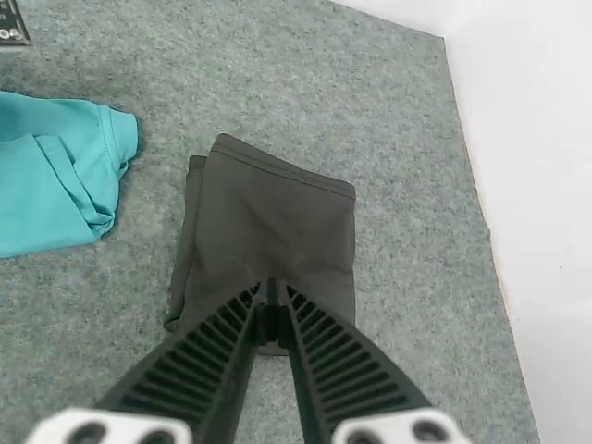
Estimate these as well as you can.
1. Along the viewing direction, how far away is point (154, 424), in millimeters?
70 millimeters or so.
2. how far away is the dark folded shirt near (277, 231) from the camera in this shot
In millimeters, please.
Roughly 374 millimeters.
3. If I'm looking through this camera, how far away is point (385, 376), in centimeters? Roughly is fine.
Close to 9 centimeters.
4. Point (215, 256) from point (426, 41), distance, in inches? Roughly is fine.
Straight line: 18 inches.
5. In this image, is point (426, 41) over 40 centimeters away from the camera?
Yes
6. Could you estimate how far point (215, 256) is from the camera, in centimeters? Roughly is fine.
The depth is 34 centimeters.
